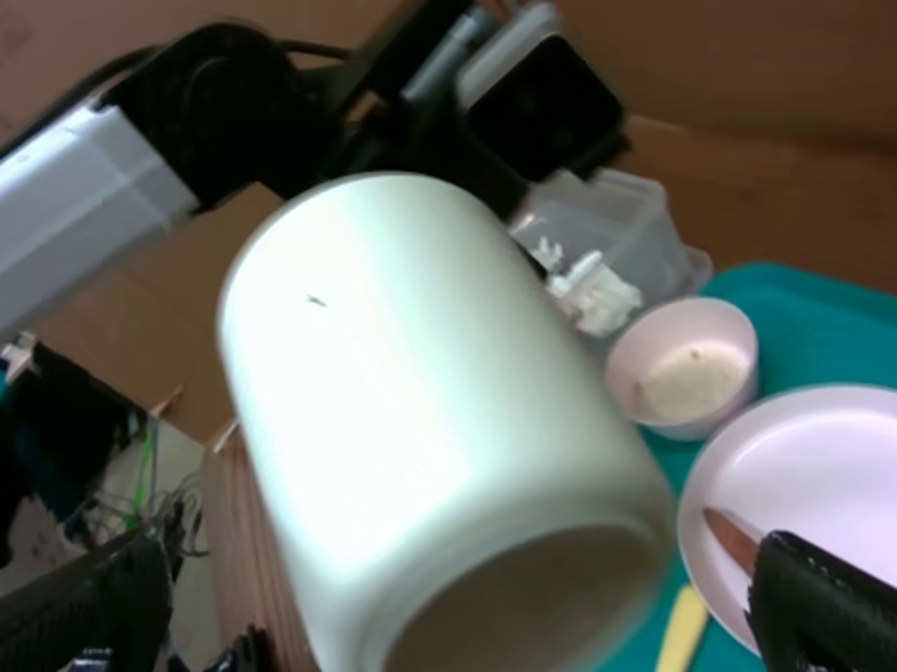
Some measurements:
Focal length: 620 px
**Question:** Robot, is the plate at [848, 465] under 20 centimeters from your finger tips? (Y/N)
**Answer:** N

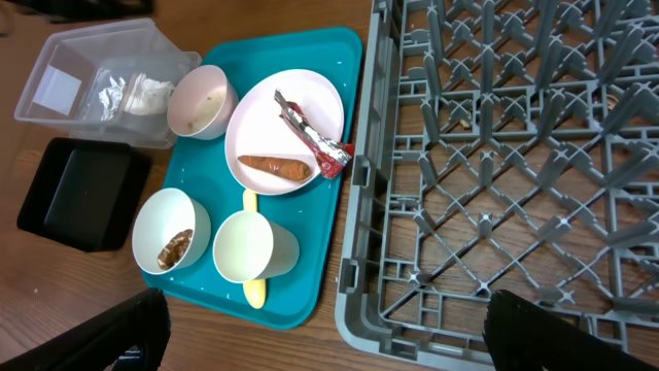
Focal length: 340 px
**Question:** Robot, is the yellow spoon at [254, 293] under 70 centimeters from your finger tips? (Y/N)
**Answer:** Y

